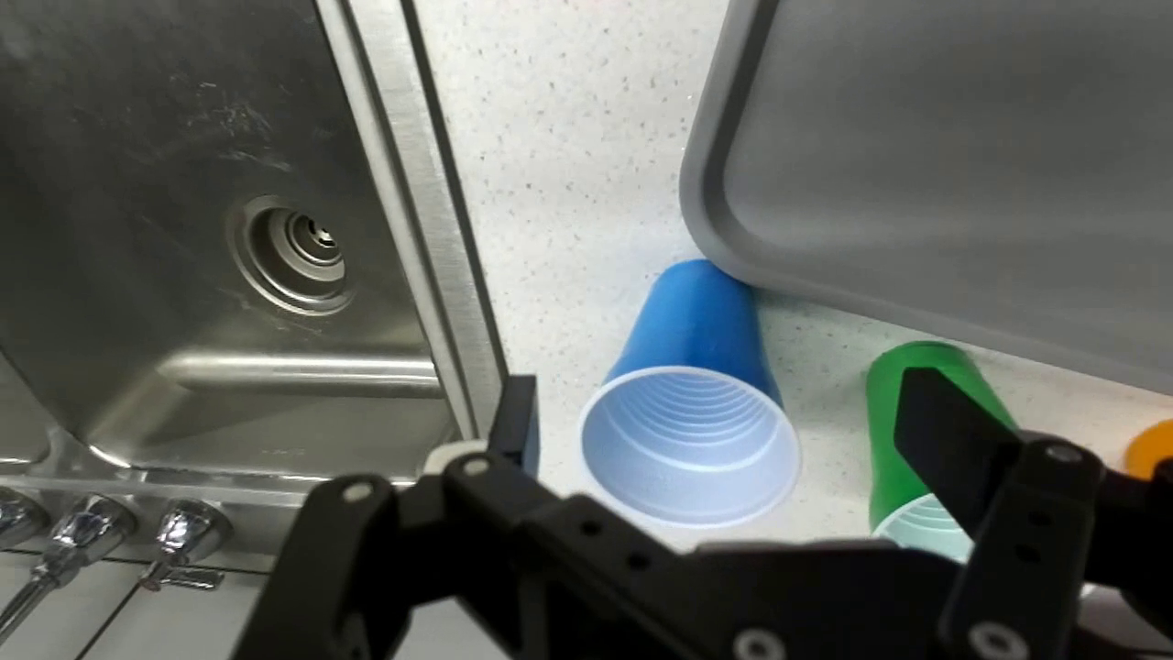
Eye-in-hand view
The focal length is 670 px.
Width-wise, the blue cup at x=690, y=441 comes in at 8 cm.
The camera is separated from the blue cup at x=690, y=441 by 33 cm.
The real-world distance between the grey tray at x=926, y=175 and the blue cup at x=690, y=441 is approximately 17 cm.
